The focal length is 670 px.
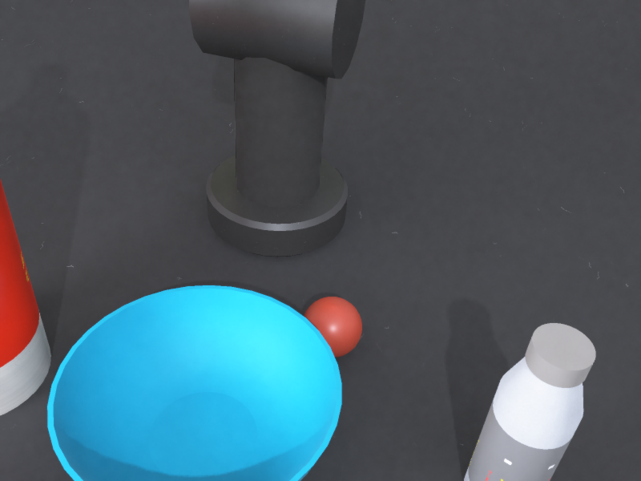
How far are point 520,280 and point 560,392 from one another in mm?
242

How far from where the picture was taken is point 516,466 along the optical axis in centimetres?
35.3

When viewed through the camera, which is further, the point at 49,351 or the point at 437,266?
the point at 437,266

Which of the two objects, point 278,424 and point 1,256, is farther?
point 278,424

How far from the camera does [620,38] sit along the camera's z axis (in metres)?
0.980

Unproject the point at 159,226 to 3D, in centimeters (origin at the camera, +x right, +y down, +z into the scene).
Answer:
(-14.0, -1.2, 58.0)

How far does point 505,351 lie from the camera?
494 millimetres

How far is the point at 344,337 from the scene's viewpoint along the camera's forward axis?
1.488ft

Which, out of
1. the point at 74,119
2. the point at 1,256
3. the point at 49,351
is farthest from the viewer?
the point at 74,119

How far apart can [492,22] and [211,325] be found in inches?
29.16

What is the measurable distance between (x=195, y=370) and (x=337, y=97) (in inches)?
16.98

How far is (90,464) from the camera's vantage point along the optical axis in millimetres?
373

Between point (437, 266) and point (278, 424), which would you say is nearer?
point (278, 424)

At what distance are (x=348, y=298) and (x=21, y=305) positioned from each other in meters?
0.237

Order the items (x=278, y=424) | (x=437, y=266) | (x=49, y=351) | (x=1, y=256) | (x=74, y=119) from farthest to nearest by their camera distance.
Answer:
(x=74, y=119)
(x=437, y=266)
(x=49, y=351)
(x=278, y=424)
(x=1, y=256)

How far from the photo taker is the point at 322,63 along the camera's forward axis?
45.5 cm

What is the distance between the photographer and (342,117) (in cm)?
74.7

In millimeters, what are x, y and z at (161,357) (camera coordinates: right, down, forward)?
(-106, 78, 446)

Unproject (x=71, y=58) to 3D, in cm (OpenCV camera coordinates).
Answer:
(-30.4, -22.3, 81.7)

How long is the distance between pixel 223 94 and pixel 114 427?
46.0 centimetres

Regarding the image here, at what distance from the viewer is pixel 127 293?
51.6cm

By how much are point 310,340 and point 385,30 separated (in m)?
0.638

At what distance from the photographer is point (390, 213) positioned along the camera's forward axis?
2.018ft
